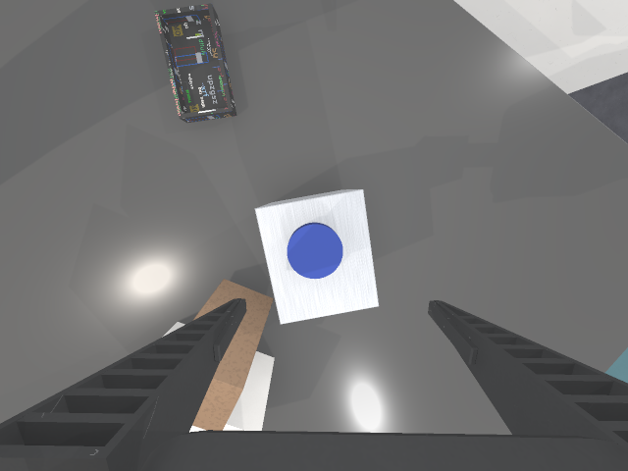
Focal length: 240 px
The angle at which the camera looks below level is 79 degrees.
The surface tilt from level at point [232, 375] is 78 degrees.
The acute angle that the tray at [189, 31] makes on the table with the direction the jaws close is 81 degrees.
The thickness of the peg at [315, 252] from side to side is 3.1 cm.
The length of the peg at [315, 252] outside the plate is 0.8 cm.
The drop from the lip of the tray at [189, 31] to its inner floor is 1.0 cm.
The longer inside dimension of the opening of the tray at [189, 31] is 6.5 cm.
